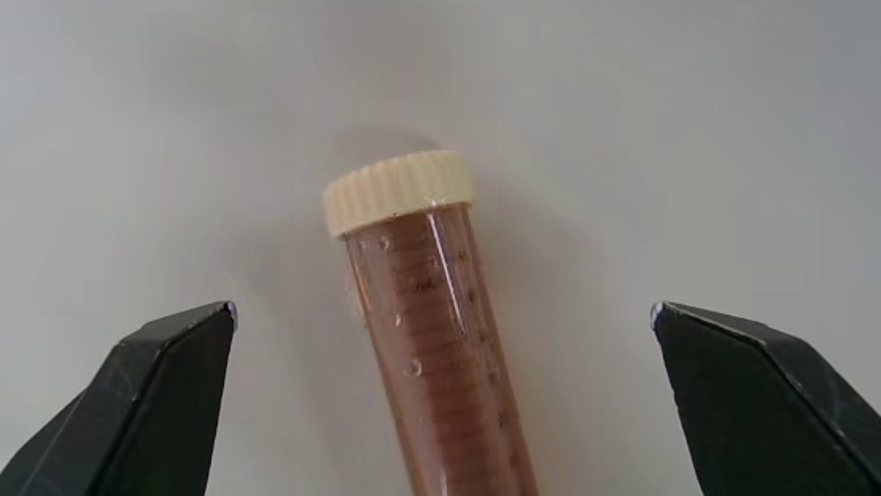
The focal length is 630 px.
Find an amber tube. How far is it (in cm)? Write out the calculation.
Position in the image: (415, 258)
Edge pixels: (394, 416), (511, 390)
Span in pixels = sqrt((511 - 394)^2 + (416 - 390)^2) = 120 px
Real span ≈ 2.5 cm
Distance = focal length * real span / span in pixels = 630 * 2.5 / 120 = 13.1 cm
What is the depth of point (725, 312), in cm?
13.7
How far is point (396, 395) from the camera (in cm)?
13.4
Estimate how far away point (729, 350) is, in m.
0.081
